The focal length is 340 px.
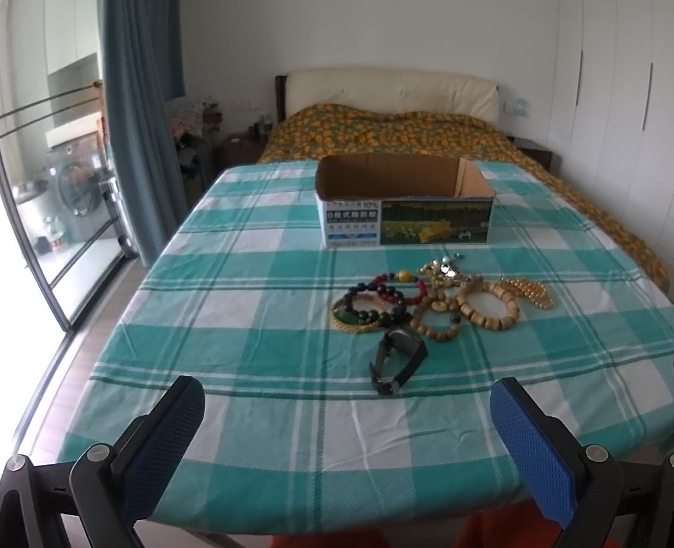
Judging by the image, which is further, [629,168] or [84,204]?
[84,204]

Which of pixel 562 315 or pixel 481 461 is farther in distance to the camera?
pixel 562 315

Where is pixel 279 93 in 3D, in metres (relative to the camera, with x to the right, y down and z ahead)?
(-0.434, -1.354, 2.300)

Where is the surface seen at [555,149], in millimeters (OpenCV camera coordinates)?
(1928, -1119, 2449)

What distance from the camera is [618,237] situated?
109.1 cm

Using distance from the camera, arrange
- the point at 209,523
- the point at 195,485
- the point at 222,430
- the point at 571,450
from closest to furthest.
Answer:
the point at 571,450
the point at 209,523
the point at 195,485
the point at 222,430

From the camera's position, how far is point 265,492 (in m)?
0.230

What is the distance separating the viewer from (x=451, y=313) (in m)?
0.400

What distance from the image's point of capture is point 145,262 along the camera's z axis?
1.826 meters

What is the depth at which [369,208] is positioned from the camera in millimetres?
493

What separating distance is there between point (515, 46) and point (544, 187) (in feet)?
7.593

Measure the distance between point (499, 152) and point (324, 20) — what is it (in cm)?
160.2

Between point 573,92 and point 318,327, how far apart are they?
9.764 feet

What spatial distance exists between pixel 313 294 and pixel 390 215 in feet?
0.552

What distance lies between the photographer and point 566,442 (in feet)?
0.216

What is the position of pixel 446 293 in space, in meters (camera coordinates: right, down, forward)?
(0.144, 0.025, 0.435)

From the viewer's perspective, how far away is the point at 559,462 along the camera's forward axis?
60 mm

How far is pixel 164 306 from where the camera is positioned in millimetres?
425

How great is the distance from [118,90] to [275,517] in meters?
1.945

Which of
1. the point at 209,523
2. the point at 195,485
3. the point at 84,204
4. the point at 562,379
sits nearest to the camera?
the point at 209,523

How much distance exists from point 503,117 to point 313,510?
120.52 inches

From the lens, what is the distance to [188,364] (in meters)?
0.343

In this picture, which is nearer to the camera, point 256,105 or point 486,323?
point 486,323
